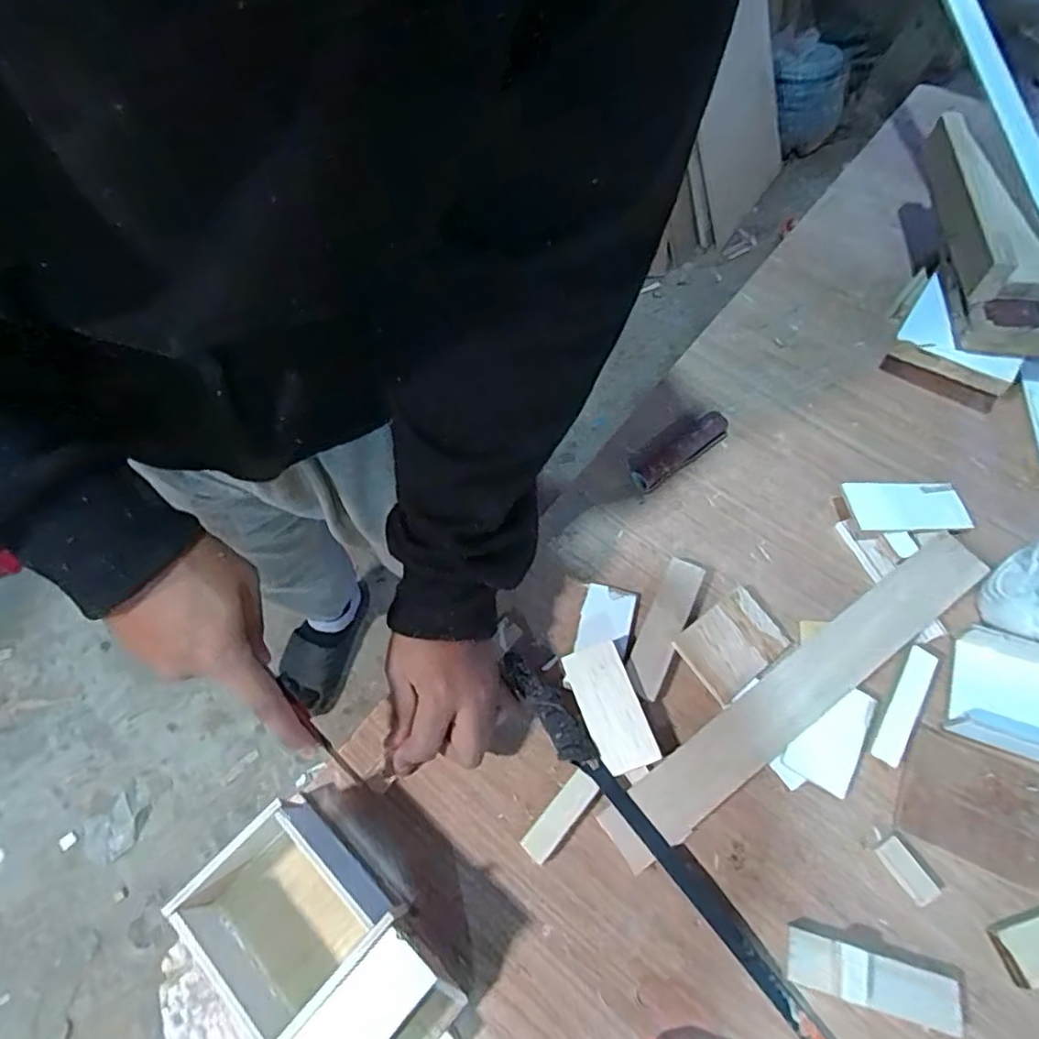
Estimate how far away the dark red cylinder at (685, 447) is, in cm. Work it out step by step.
Edge pixels: (632, 479), (722, 414)
Physical span ≈ 9.8 cm
Apparent span = √((722 − 632)² + (479 − 414)²) = 111 px
Focal length ≈ 620 px
Depth = focal length × physical span / apparent span = 620 × 9.8 / 111 = 54.7 cm
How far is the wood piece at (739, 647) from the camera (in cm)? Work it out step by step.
Edge pixels: (695, 676), (768, 615)
Physical span ≈ 7.2 cm
Apparent span = √((768 − 695)² + (676 − 615)²) = 95 px
Depth = focal length × physical span / apparent span = 620 × 7.2 / 95 = 47.0 cm
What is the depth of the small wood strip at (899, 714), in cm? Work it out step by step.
Edge pixels: (926, 649), (881, 762)
Physical span ≈ 8.5 cm
Apparent span = √((926 − 881)² + (762 − 649)²) = 122 px
Depth = focal length × physical span / apparent span = 620 × 8.5 / 122 = 43.2 cm
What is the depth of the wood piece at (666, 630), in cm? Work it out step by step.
Edge pixels: (689, 561), (636, 691)
Physical span ≈ 10.8 cm
Apparent span = √((689 − 636)² + (691 − 561)²) = 140 px
Depth = focal length × physical span / apparent span = 620 × 10.8 / 140 = 47.8 cm
